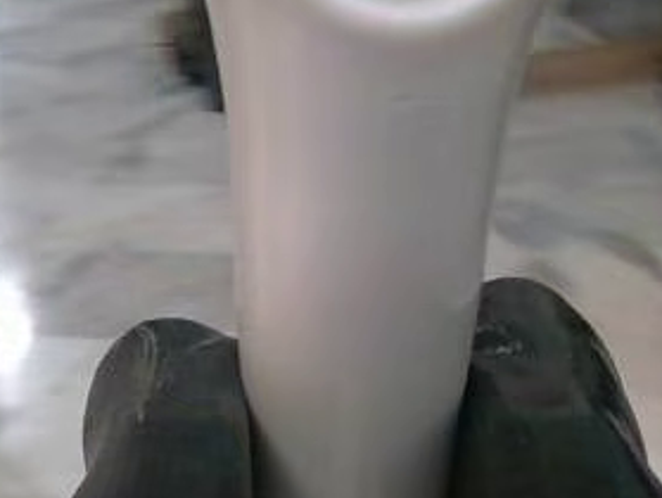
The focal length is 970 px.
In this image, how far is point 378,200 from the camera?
72 mm

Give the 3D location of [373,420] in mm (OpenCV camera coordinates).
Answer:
(4, 14, 80)

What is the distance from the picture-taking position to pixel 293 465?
0.08 meters

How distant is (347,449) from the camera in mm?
80

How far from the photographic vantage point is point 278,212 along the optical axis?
74mm

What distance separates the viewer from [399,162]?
70mm

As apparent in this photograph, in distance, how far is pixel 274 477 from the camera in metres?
0.08

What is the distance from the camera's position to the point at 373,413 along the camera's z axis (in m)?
0.08

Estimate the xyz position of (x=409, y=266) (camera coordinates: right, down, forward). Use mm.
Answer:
(6, 1, 76)

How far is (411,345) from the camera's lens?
3.12 inches

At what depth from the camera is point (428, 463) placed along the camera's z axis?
0.09 metres

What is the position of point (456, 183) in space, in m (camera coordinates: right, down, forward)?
(0.009, -0.005, 0.074)
